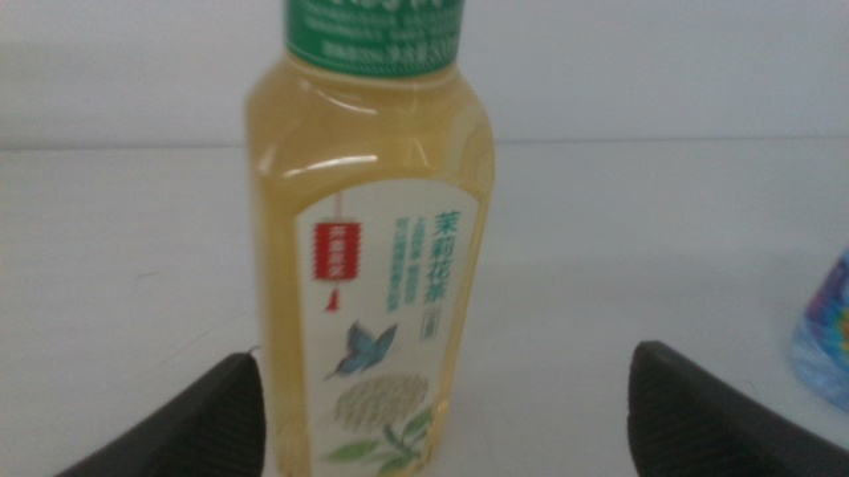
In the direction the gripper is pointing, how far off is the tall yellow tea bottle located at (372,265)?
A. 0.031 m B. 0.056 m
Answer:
A
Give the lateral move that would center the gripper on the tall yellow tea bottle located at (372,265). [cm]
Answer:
left by 1.7 cm
